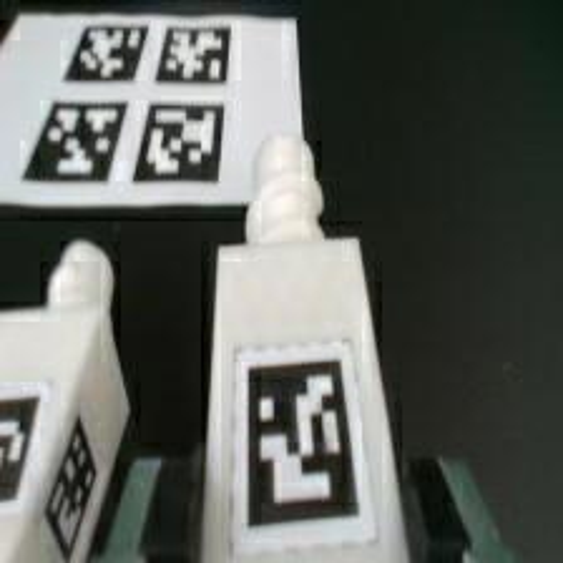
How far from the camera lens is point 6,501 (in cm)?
10.8

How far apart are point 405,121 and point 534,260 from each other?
8.8 cm

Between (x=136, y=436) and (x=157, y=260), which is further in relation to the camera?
(x=157, y=260)

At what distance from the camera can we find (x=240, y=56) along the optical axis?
11.24 inches

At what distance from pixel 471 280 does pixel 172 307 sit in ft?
0.478

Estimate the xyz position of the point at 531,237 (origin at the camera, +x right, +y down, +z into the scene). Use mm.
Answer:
(130, -12, 211)

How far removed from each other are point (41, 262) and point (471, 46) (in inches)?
11.62

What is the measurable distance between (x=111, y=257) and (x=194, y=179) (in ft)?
0.168

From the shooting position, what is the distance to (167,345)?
177 mm

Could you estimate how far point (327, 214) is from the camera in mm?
216

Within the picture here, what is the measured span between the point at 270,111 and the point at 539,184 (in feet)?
0.530

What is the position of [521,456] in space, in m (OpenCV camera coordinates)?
(0.094, 0.040, 0.158)

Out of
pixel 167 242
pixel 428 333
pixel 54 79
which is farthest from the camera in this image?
pixel 54 79

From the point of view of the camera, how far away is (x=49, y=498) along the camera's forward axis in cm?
11.7

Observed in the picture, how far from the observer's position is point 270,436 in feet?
0.262

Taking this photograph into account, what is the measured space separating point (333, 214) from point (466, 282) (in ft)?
0.227

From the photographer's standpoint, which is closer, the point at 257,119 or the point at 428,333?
the point at 428,333

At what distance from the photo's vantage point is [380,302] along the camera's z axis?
0.190 meters

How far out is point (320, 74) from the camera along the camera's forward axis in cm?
27.8

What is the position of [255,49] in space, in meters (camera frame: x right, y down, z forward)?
(-0.022, -0.094, 0.290)

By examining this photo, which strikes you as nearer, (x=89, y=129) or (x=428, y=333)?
(x=428, y=333)

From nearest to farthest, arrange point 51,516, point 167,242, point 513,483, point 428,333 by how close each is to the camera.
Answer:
1. point 51,516
2. point 513,483
3. point 428,333
4. point 167,242

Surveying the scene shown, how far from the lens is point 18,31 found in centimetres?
29.4
